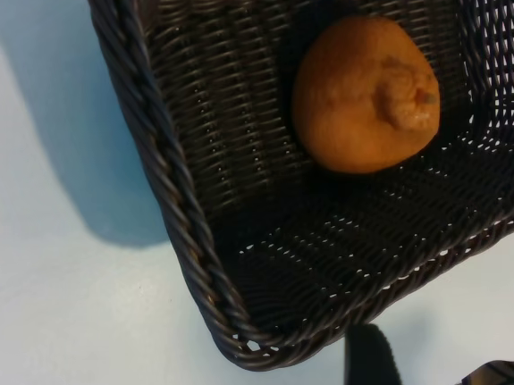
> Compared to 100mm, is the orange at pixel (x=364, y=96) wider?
No
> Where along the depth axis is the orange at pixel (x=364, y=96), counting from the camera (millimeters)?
228mm
